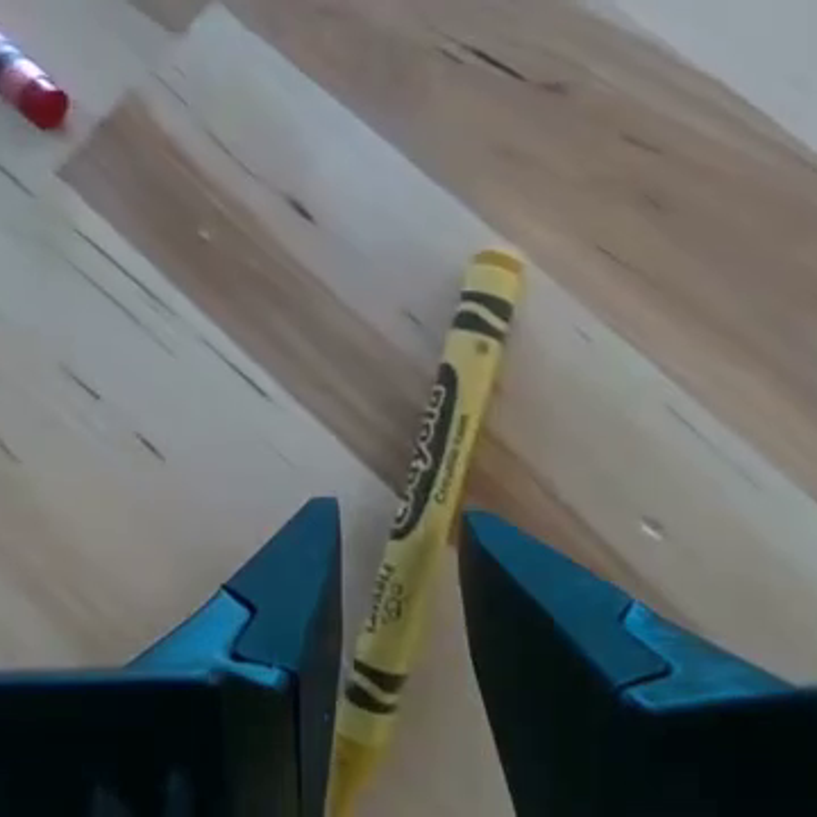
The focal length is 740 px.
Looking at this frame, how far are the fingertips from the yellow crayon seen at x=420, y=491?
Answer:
9 millimetres.
